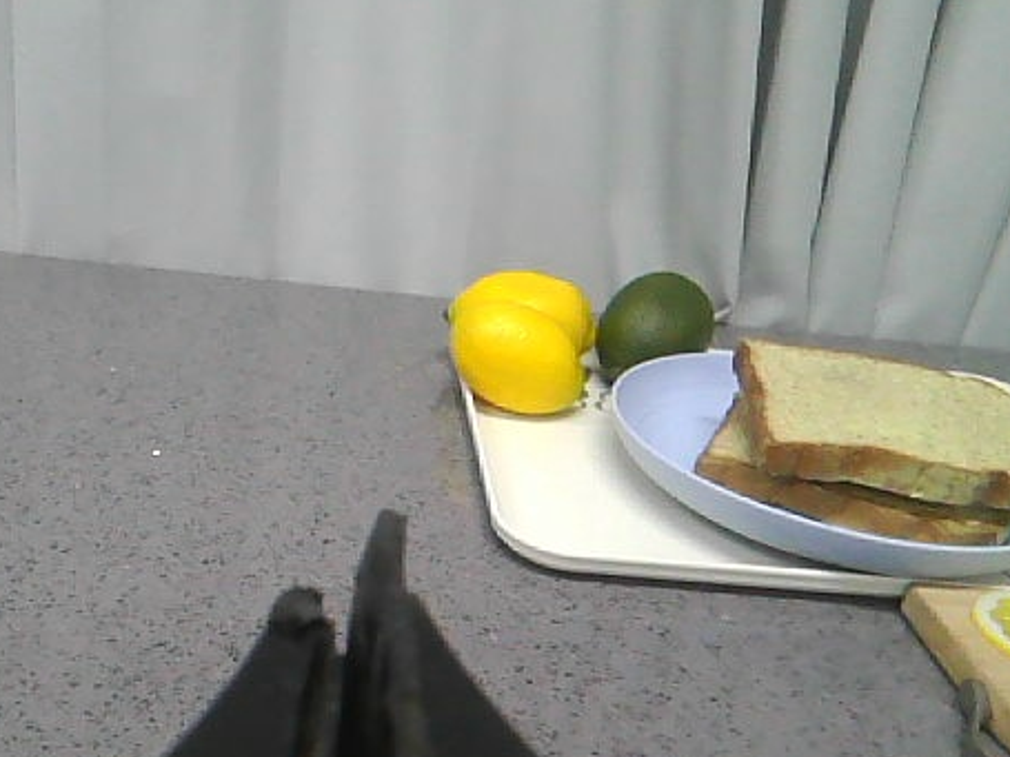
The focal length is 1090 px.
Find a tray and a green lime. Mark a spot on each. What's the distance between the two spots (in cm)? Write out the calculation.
Tray: at (569, 498), depth: about 54.6 cm
Green lime: at (658, 314), depth: about 64.9 cm
Offset across the image: about 12.5 cm
Depth offset = 64.9 - 54.6 = 10.3 cm
Straight-line distance = sqrt(offset across the image^2 + depth offset^2) = sqrt(12.5^2 + 10.3^2) = 16.2 cm
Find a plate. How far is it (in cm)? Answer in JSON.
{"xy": [673, 398], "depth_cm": 63.7}
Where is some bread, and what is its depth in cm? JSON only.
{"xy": [920, 431], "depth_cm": 51.3}
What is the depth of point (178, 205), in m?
0.78
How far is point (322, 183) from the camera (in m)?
0.78
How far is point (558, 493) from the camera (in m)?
0.55
